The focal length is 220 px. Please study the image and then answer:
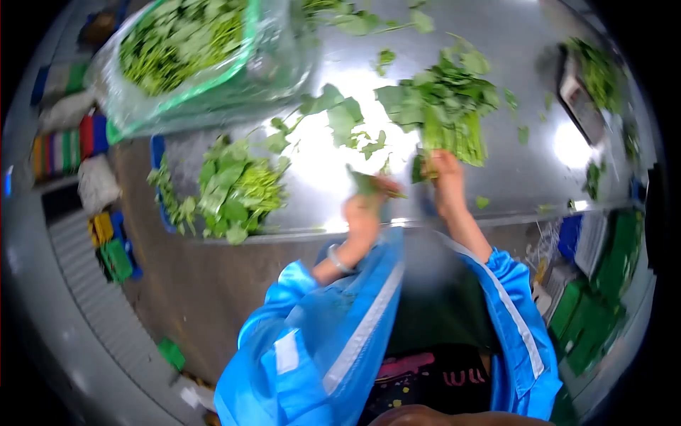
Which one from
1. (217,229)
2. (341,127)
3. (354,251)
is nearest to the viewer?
(354,251)

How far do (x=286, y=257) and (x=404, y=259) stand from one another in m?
1.46

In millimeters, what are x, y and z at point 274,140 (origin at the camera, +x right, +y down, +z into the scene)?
(-154, -227, 591)

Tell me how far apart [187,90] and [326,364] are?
494 millimetres

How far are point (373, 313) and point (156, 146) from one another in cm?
145.6

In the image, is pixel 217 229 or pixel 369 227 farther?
pixel 217 229

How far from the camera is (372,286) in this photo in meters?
0.26

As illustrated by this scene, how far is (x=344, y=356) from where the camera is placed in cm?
17.9

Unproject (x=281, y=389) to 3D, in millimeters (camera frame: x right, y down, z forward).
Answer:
(-42, 153, 149)

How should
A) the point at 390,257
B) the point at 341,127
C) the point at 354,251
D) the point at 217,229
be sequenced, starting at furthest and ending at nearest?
the point at 217,229, the point at 341,127, the point at 354,251, the point at 390,257

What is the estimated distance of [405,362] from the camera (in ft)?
0.61

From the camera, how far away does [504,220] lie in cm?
53.0

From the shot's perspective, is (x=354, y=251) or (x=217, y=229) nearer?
(x=354, y=251)

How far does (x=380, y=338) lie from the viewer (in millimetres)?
197

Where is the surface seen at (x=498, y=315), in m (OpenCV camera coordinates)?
(0.203, 0.115, 0.182)

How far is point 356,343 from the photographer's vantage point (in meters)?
0.19

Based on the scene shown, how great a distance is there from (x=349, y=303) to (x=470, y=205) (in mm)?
507

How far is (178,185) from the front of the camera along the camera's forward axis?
2.392 feet

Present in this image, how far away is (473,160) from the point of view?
1.548ft

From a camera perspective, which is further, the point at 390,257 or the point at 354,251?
the point at 354,251

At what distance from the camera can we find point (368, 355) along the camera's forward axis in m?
0.18

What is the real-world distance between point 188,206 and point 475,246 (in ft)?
3.01

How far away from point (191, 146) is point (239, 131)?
22.6 cm
